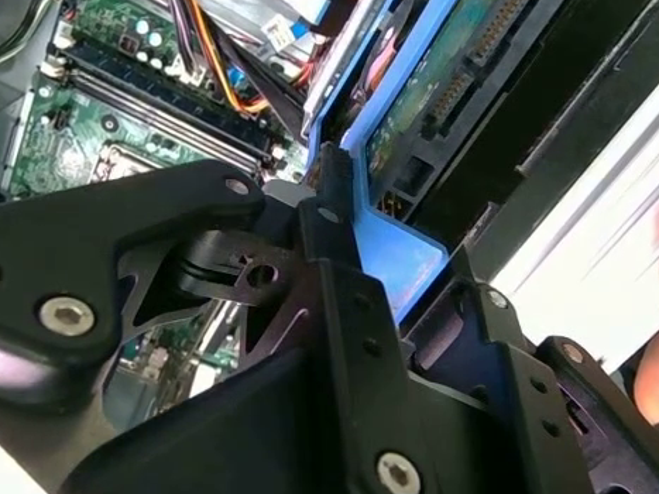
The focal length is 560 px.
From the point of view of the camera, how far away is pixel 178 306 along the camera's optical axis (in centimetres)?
10.3

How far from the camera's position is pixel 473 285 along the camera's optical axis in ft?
0.41

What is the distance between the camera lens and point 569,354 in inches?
4.55

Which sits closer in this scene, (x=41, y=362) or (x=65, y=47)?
(x=41, y=362)

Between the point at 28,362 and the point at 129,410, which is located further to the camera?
the point at 129,410

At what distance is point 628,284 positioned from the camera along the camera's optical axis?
17.86 inches

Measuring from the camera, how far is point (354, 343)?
0.08 m

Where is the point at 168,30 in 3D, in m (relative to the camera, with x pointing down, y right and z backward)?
(-0.132, -0.098, -0.339)

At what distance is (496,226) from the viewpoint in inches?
8.95

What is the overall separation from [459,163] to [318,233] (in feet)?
0.17

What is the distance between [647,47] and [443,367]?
146 millimetres

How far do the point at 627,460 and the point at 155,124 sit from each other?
0.34 metres

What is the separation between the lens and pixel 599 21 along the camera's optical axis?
0.12m

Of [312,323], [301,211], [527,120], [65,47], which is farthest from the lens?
[65,47]

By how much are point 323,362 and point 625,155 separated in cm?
39.3

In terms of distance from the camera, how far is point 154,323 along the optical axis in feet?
0.33

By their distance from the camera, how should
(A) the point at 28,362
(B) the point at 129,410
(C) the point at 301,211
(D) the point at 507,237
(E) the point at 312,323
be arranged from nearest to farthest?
(A) the point at 28,362
(E) the point at 312,323
(C) the point at 301,211
(D) the point at 507,237
(B) the point at 129,410

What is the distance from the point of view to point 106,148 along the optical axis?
379mm

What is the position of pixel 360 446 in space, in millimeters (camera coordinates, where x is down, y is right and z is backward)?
(23, 4, -64)

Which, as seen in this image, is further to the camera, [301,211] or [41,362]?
[301,211]

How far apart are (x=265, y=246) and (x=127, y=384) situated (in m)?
0.37

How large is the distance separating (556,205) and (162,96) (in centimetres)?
24.0

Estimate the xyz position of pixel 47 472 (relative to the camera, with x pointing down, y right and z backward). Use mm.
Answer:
(25, -31, -61)
